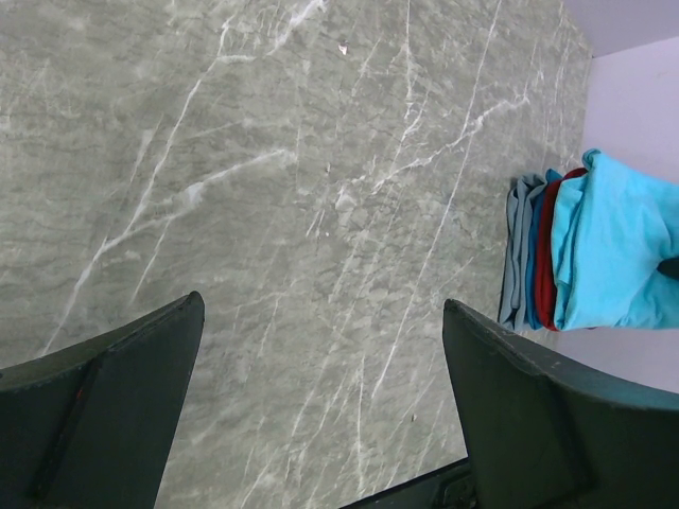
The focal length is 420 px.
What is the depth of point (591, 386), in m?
0.07
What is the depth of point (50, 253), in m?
0.22
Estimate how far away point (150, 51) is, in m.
0.25
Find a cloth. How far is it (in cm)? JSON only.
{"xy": [621, 211], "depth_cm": 51.7}
